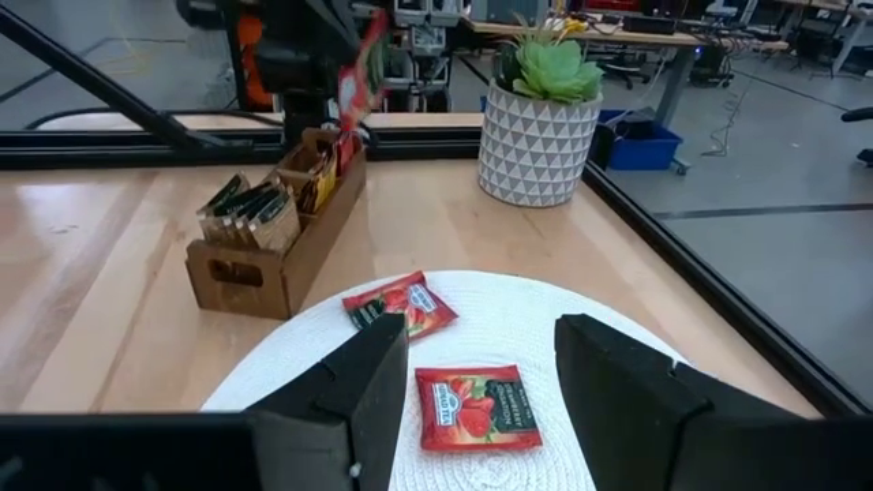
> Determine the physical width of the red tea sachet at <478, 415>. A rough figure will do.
71 mm
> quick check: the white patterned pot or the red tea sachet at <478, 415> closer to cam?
the red tea sachet
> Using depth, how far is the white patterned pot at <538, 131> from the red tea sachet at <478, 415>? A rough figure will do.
307 mm
